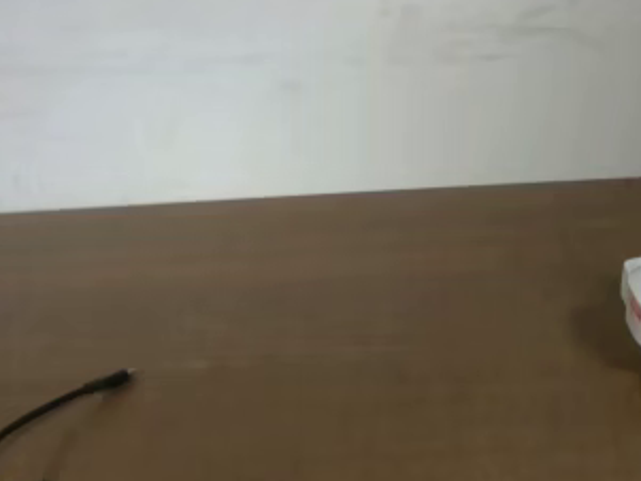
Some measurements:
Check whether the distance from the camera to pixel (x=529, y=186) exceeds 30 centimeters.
yes
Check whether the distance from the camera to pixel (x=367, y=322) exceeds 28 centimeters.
yes
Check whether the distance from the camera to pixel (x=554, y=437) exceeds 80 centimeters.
no
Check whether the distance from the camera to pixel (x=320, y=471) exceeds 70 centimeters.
no
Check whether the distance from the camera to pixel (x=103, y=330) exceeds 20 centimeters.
yes
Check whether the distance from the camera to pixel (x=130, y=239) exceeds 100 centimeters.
no
